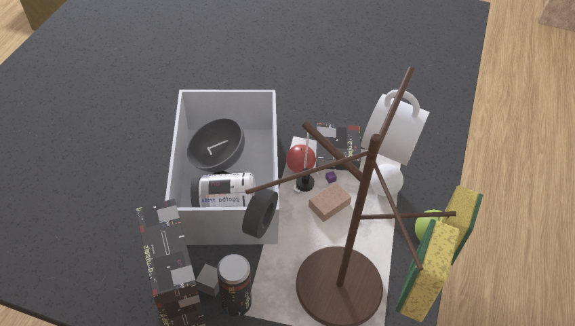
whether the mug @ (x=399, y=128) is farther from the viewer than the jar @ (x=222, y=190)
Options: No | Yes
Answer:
No
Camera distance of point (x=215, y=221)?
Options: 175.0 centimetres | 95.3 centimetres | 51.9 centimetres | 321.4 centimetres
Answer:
95.3 centimetres
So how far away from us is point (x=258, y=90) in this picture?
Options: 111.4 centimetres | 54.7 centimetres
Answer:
111.4 centimetres
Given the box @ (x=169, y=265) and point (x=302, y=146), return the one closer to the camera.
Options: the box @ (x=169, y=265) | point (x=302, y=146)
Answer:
the box @ (x=169, y=265)
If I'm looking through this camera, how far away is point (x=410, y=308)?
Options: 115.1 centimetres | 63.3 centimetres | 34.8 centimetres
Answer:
63.3 centimetres
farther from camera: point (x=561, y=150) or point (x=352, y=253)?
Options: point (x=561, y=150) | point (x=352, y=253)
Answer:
point (x=561, y=150)
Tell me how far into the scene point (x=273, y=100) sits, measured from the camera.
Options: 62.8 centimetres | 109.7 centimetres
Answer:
109.7 centimetres
